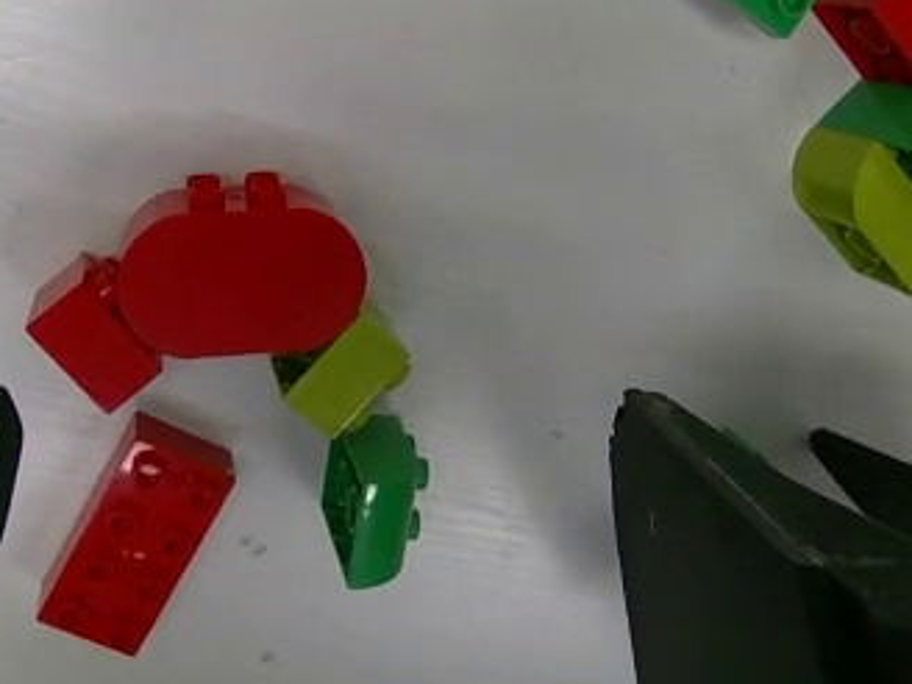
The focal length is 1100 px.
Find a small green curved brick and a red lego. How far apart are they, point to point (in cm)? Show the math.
Small green curved brick: pixel (905, 118), depth ~ 29.5 cm
Red lego: pixel (157, 499), depth ~ 30.2 cm
Gap in the image plane ~ 23.0 cm
Depth gap = 30.2 - 29.5 = 0.7 cm
Total distance = sqrt(gap in the image plane**2 + depth gap**2) = sqrt(23.0**2 + 0.7**2) = 23.0 cm
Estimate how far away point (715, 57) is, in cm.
31.4
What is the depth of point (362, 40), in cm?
29.6
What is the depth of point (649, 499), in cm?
12.4
